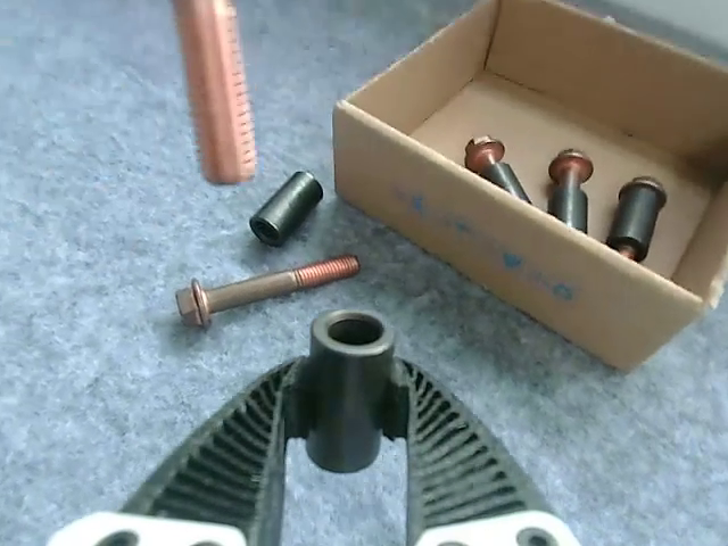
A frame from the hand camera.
What's the distance from my viewpoint to the spot at pixel column 418, row 259? Round it.
9 inches.
What's the distance between the spot at pixel column 10, row 176 and the spot at pixel column 39, row 436? Round it.
5 inches.
Which is further off, the spot at pixel column 496, row 220 or the spot at pixel column 490, row 142?
The spot at pixel column 490, row 142.
how far apart the spot at pixel column 490, row 142 and the spot at pixel column 418, row 259
Round it.
3 inches.
